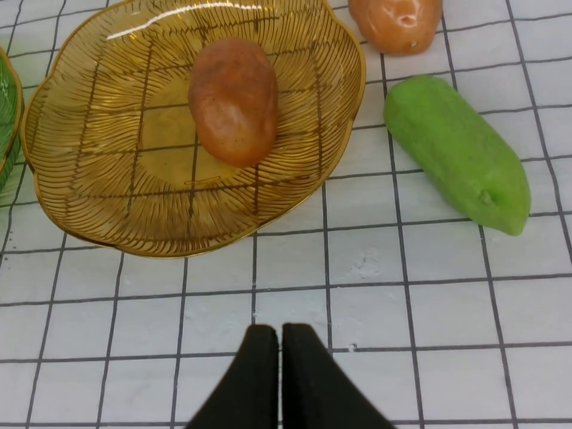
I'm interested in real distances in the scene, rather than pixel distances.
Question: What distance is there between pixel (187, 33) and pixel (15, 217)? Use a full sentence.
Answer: A string stretched from pixel (187, 33) to pixel (15, 217) would measure 20.4cm.

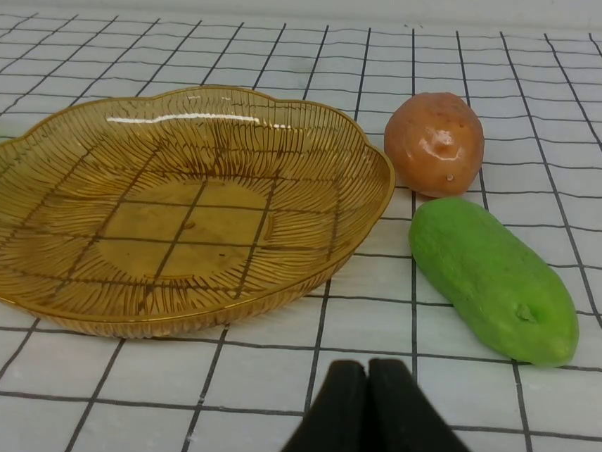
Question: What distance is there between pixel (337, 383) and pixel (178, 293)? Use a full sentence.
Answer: A string stretched from pixel (337, 383) to pixel (178, 293) would measure 25.8cm.

